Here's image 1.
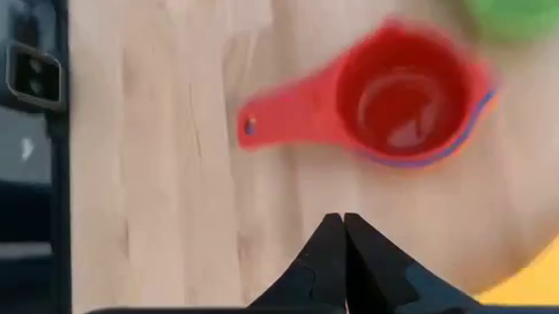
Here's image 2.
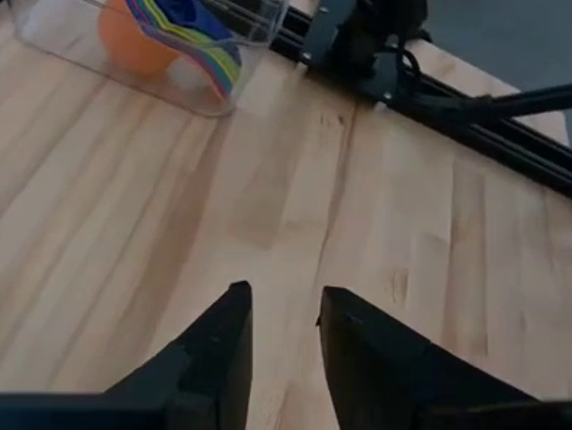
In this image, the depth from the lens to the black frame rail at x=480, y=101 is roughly 0.596 m.
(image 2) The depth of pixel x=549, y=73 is 2.814 m.
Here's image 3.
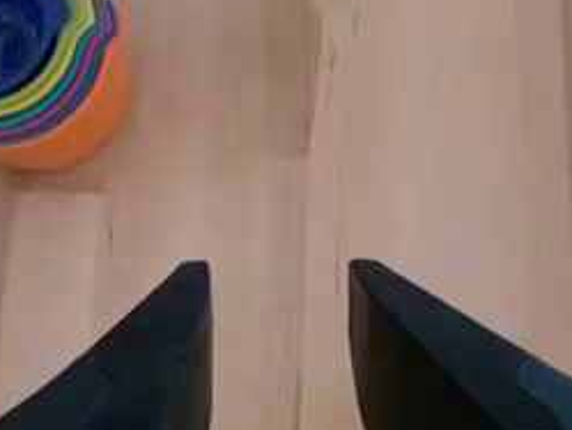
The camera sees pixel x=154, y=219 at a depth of 0.332 m.
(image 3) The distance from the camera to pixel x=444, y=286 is 0.322 m.
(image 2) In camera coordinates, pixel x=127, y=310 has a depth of 0.345 m.
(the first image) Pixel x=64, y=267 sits 0.316 m from the camera.
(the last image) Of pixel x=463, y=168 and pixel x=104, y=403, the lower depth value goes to pixel x=104, y=403.
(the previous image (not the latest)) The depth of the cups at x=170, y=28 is 0.421 m.
